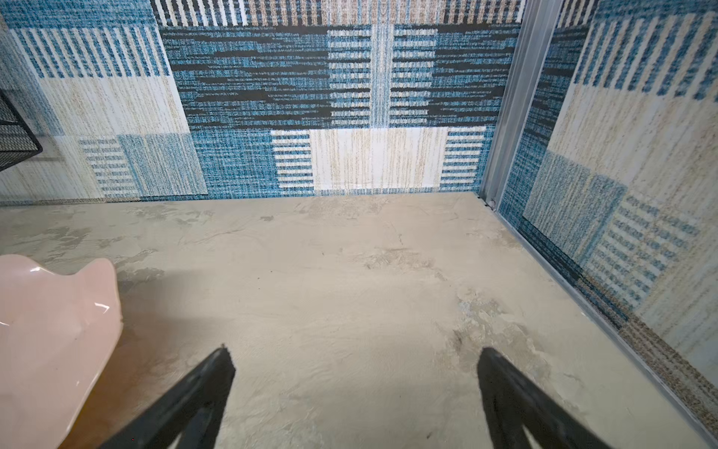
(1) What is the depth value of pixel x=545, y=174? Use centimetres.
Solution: 39.0 cm.
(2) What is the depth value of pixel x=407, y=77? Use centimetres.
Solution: 42.2 cm.
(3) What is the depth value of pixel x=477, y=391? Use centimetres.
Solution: 20.1 cm.
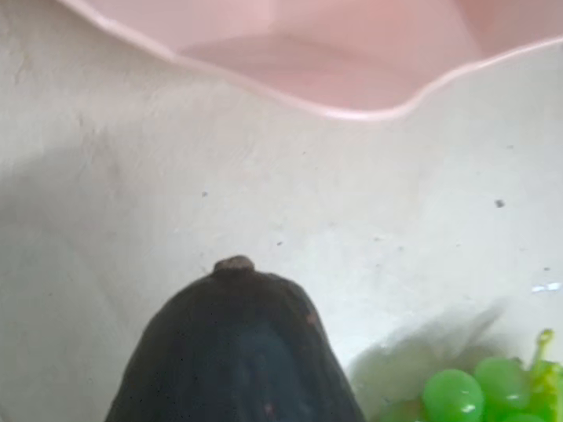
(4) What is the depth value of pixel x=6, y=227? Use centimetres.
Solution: 15.0 cm.
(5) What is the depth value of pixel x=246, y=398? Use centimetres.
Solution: 8.0 cm.
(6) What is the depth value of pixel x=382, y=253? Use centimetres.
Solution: 20.0 cm.
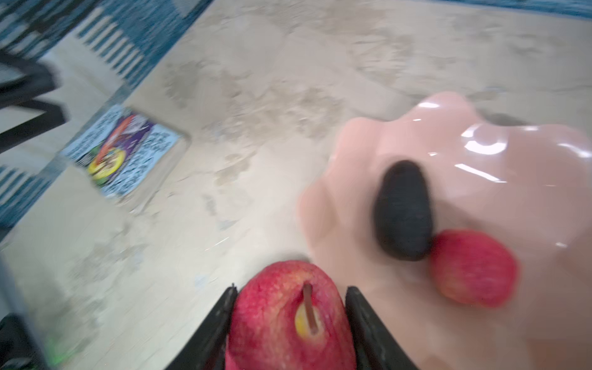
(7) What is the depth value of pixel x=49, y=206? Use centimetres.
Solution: 36.6 cm.
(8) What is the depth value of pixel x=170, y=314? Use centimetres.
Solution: 25.7 cm.
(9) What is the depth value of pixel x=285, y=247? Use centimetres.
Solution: 25.7 cm.
